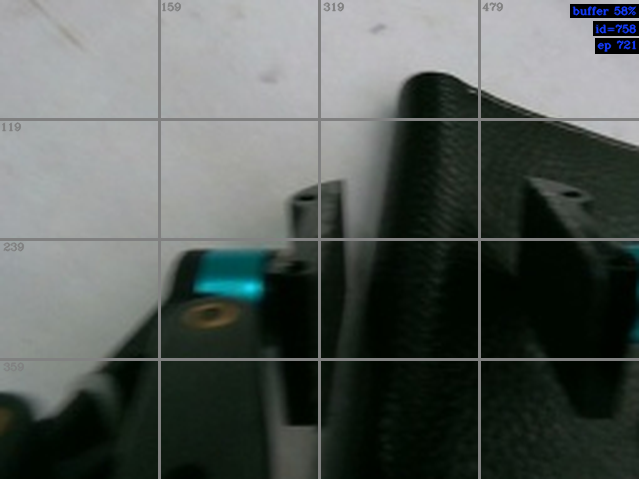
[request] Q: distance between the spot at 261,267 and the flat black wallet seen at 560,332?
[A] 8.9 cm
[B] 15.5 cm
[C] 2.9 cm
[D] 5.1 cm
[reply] [D] 5.1 cm
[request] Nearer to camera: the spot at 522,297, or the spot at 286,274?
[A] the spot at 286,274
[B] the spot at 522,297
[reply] [A] the spot at 286,274
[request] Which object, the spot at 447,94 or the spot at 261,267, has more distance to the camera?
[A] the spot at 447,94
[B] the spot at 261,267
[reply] [A] the spot at 447,94
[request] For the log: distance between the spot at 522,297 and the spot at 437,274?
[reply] 1.8 cm
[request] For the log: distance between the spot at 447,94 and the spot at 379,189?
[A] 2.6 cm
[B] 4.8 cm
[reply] [A] 2.6 cm
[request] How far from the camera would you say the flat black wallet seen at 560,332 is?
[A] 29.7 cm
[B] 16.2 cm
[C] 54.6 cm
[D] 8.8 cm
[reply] [D] 8.8 cm
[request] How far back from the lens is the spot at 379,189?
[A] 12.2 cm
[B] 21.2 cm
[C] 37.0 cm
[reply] [A] 12.2 cm
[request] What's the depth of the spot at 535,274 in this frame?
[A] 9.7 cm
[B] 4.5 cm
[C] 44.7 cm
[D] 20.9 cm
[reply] [A] 9.7 cm
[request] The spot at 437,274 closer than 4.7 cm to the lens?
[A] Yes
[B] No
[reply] [B] No
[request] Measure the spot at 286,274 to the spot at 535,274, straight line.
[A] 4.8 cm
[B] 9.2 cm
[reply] [A] 4.8 cm
